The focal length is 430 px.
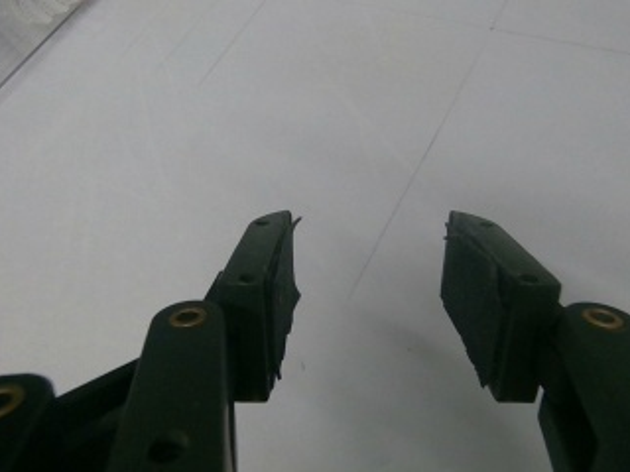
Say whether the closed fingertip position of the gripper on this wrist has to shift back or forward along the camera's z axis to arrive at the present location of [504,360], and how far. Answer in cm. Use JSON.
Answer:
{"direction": "back", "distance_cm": 3.7}

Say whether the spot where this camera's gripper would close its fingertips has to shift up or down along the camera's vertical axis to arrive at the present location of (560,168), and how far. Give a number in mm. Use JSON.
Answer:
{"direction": "up", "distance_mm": 31}

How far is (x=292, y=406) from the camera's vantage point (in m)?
0.137

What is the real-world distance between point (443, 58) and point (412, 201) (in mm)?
74

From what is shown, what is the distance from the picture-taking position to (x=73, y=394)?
66mm

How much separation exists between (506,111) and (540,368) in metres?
0.124

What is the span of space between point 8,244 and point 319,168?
0.477 ft

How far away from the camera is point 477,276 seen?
0.280 ft

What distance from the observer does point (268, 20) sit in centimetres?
22.4

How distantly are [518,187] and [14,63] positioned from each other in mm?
286

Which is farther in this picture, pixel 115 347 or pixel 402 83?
pixel 402 83

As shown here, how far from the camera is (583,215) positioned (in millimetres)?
140

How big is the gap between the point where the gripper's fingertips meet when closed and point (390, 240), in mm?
44

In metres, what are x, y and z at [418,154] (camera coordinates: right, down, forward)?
(0.041, -0.032, 0.166)

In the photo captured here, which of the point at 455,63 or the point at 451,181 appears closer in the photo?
the point at 451,181

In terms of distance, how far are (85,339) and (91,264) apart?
0.105 feet

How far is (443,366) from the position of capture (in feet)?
0.430

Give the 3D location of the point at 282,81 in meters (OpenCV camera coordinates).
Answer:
(-0.015, -0.073, 0.202)

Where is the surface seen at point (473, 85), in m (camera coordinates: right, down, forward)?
(0.066, -0.063, 0.174)

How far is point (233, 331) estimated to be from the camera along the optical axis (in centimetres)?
7.6

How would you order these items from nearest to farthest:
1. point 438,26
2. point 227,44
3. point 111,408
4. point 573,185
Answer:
point 111,408 → point 573,185 → point 438,26 → point 227,44

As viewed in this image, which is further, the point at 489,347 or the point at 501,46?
the point at 501,46

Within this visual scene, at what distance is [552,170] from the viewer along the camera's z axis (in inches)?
5.90

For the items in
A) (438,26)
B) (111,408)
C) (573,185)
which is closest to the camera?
(111,408)

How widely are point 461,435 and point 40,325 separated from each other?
0.163m

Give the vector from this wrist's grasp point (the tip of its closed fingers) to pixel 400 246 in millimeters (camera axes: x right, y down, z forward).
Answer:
(16, -3, 40)

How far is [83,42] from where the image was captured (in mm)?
255
